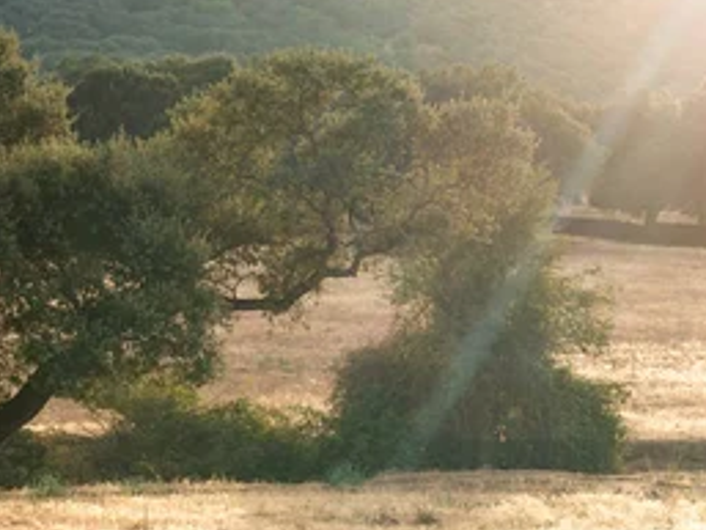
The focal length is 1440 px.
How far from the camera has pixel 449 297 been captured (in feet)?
163

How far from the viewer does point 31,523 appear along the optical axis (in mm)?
33313

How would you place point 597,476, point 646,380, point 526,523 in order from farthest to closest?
1. point 646,380
2. point 597,476
3. point 526,523

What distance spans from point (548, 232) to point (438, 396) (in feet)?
24.6

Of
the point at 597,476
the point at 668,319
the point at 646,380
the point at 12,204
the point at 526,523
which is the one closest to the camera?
the point at 12,204

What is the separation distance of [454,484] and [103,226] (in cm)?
2207

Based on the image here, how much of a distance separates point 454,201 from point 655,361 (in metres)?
35.8

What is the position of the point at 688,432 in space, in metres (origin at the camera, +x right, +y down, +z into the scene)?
(12.02, 6.03, 52.00)

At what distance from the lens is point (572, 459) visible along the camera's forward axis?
47.9 m

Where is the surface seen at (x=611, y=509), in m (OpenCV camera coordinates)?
(6.53, 6.19, 36.41)

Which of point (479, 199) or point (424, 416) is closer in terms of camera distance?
point (479, 199)

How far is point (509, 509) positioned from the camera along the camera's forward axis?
122ft

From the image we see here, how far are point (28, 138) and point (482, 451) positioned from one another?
2635cm

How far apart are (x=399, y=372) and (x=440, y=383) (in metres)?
1.47

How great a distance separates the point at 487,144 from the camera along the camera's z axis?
36.3m

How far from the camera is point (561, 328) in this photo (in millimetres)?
50278

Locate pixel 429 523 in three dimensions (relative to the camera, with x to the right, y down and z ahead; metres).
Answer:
(1.90, 6.36, 35.24)

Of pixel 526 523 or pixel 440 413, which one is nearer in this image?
pixel 526 523

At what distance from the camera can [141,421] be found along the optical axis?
1875 inches

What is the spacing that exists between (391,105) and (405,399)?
19.2 meters

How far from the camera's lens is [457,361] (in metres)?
49.2

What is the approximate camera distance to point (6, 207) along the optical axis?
22.8 m

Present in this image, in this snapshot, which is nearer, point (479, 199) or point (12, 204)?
point (12, 204)
